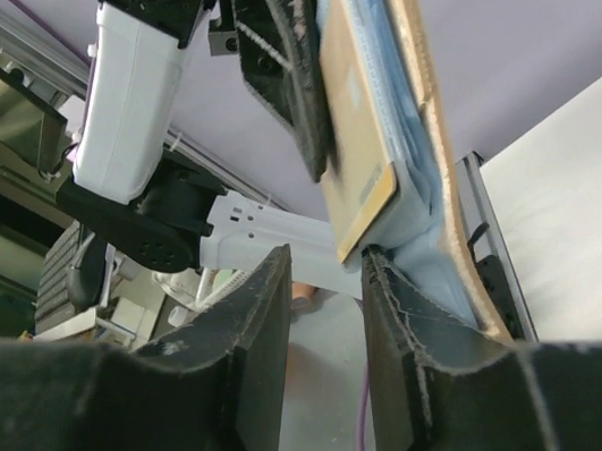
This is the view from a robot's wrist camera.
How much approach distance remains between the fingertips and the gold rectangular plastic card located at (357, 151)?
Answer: approx. 1.9 centimetres
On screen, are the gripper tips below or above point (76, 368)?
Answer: above
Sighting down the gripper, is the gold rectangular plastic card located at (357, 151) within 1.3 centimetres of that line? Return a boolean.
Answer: false
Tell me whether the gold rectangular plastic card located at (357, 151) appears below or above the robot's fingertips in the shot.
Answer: above
